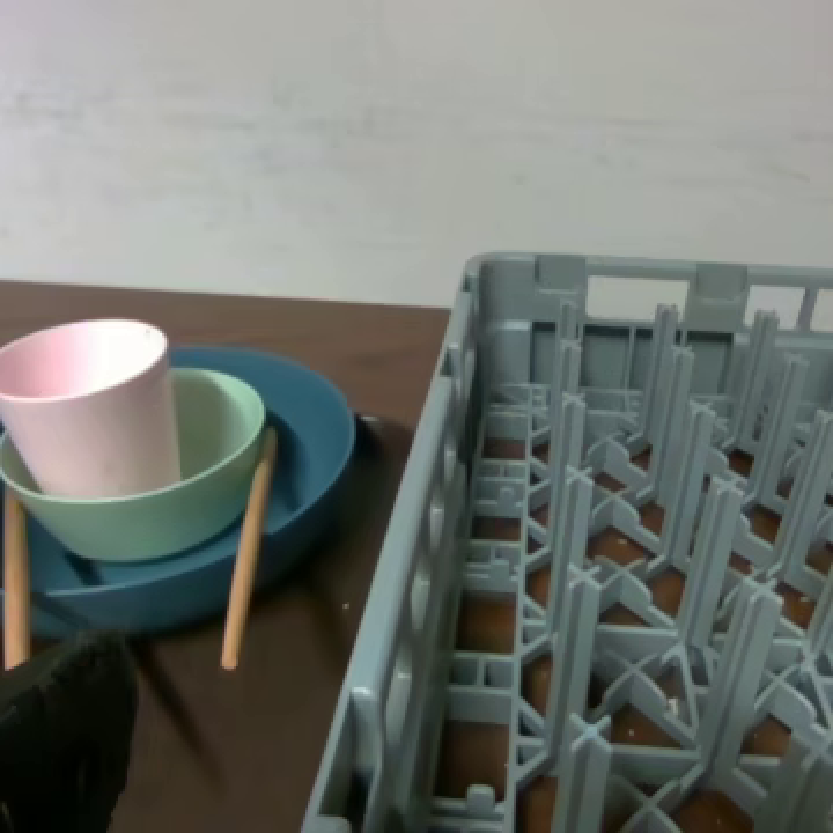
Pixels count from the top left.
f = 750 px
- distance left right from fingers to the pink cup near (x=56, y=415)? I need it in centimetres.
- Left by 17.3 centimetres
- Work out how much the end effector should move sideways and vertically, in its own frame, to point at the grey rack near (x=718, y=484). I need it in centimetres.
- Right by 8.0 centimetres, down by 6.2 centimetres
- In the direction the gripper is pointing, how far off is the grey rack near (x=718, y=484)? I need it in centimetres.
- 16.0 centimetres
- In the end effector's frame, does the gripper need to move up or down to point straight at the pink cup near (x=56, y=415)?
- Down
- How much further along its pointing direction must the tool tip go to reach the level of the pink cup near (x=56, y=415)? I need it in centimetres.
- 19.6 centimetres
